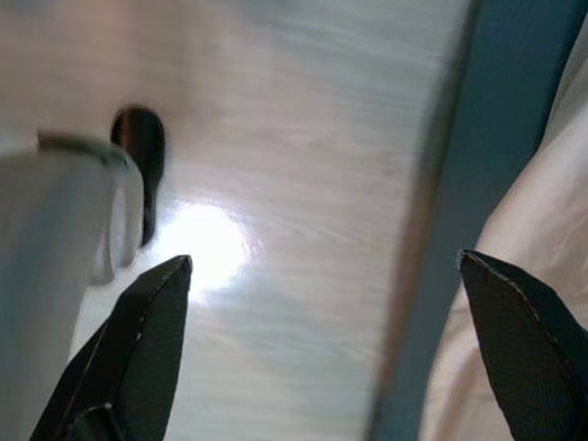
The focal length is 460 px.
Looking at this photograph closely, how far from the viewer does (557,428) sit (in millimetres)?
77

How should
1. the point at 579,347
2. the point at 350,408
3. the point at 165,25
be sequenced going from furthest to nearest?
the point at 350,408 → the point at 165,25 → the point at 579,347

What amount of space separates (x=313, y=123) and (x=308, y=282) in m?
0.233

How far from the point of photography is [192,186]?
601 millimetres

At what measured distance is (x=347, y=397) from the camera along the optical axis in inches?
31.20

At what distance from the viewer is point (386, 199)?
2.212 feet

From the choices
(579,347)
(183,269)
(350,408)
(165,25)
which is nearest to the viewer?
(579,347)

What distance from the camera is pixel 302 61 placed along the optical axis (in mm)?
582

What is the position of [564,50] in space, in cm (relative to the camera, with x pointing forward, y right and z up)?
(36.7, 22.0, 13.8)

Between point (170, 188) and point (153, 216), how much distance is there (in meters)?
0.046

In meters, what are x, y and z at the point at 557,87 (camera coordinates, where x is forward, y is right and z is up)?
(0.371, 0.215, 0.109)

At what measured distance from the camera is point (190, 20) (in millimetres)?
548

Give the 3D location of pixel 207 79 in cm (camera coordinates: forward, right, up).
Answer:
(57.0, -11.0, 18.0)

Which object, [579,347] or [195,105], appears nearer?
[579,347]

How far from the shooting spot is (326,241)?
674 millimetres

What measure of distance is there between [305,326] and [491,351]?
2.060 ft

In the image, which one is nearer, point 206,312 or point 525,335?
point 525,335

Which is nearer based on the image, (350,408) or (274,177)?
(274,177)

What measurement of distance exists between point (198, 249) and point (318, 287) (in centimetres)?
18.6

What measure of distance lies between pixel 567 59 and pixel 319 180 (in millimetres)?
337

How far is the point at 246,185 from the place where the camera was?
2.035ft

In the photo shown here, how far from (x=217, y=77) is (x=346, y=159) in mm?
206

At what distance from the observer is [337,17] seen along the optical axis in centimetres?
57.5
